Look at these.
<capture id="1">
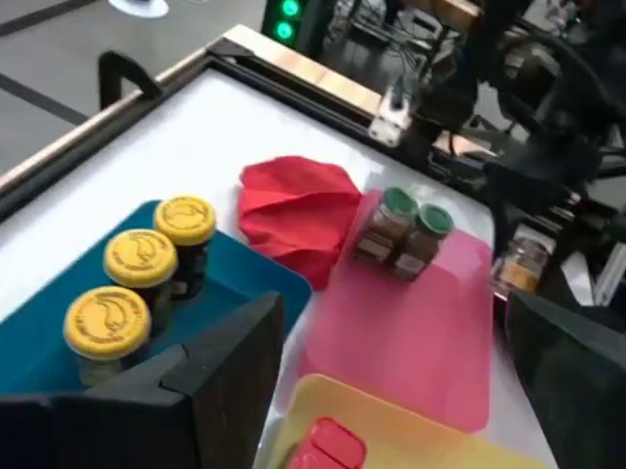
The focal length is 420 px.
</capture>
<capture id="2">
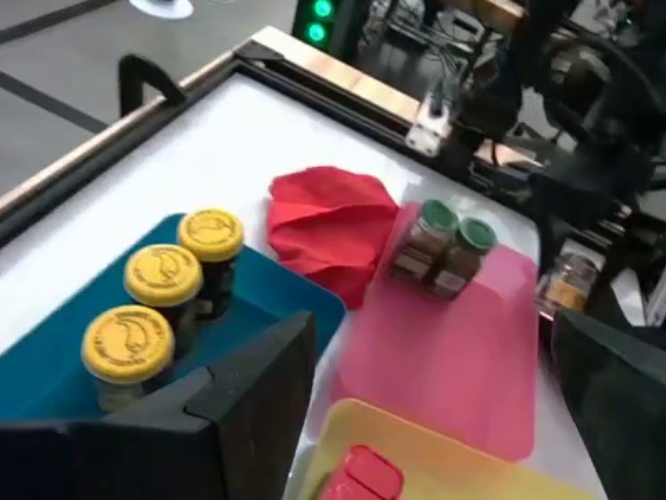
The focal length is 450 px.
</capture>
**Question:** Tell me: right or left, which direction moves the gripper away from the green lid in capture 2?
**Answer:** left

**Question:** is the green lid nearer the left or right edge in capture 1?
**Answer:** right

